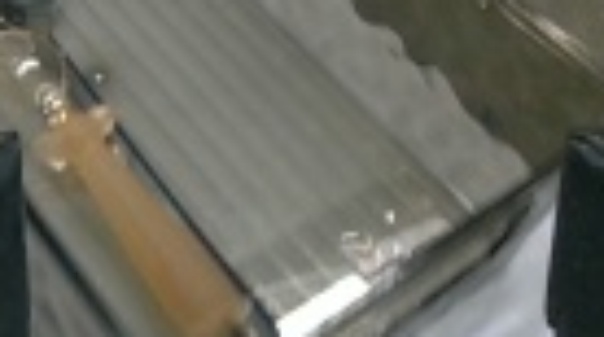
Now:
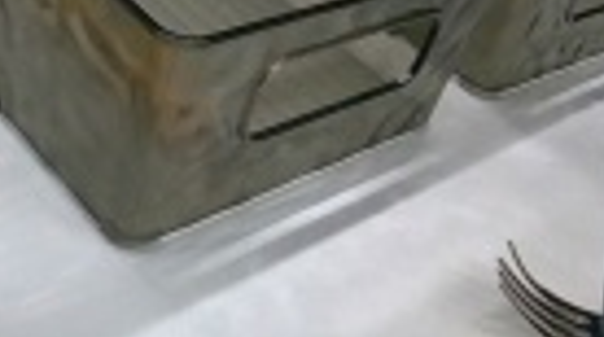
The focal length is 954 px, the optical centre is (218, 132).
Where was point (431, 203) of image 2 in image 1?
out of view
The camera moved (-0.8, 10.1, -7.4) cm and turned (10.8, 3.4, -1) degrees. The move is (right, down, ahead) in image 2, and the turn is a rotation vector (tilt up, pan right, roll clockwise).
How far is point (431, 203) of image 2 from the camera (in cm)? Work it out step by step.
In image 1: out of view, so can't triangulate
Estimated depth: about 32.9 cm
